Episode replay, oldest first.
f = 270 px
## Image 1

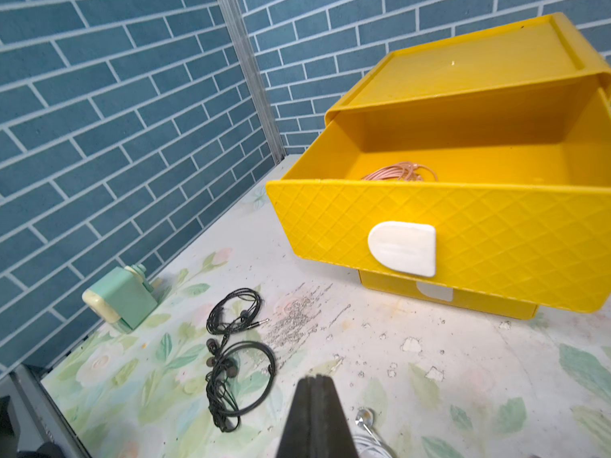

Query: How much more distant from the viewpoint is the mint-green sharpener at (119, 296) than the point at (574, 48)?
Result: 9 in
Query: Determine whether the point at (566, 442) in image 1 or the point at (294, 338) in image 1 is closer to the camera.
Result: the point at (566, 442) in image 1
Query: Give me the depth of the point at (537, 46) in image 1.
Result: 9 in
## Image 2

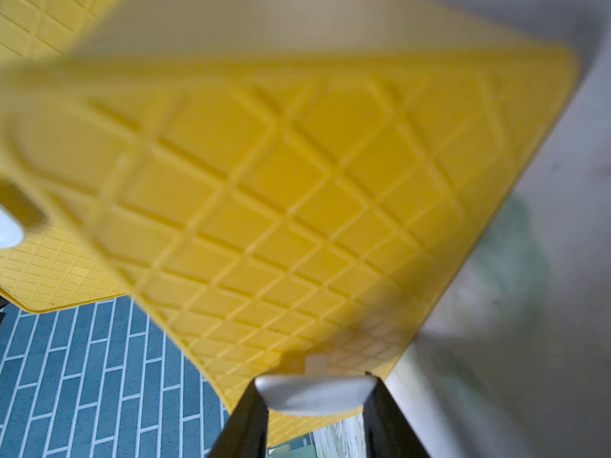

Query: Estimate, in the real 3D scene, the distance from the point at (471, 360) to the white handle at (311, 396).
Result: 2 in
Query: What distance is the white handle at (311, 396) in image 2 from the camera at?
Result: 3 in
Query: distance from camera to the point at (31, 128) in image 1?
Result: 17 in
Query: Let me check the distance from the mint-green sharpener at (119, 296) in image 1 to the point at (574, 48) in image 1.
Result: 22 in
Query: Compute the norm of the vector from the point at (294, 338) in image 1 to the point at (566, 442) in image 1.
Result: 10 in
